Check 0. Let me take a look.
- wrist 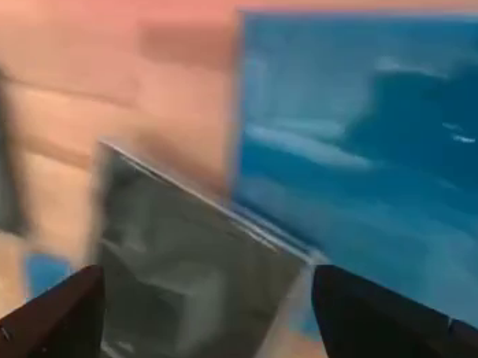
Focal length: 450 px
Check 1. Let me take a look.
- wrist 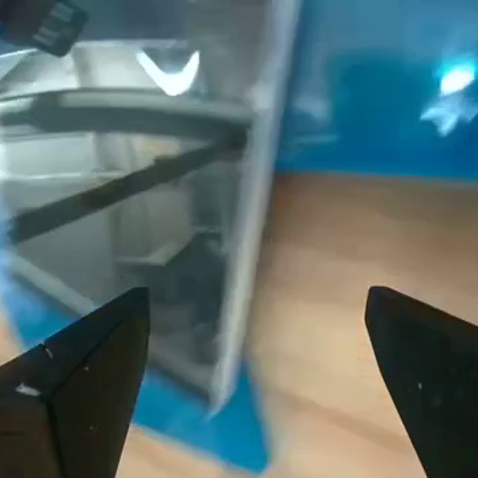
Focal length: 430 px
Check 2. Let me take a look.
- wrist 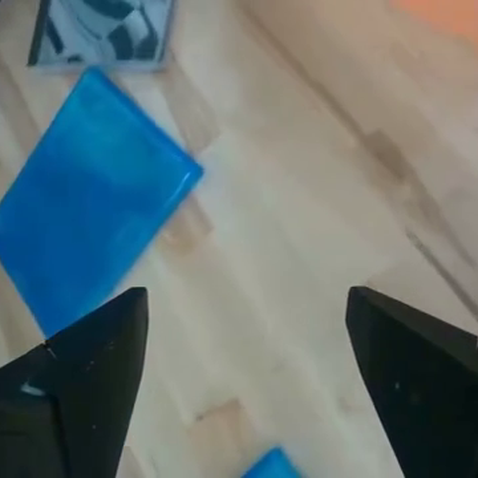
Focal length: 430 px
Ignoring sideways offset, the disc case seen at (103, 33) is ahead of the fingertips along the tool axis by 11 in.
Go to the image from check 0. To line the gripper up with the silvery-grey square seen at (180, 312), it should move 0 in to the left and 3 in down.
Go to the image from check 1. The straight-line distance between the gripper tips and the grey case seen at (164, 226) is 3 in.
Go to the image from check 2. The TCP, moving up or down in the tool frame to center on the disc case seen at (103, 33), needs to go 3 in up.
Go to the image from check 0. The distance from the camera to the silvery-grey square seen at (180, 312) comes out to 10 in.
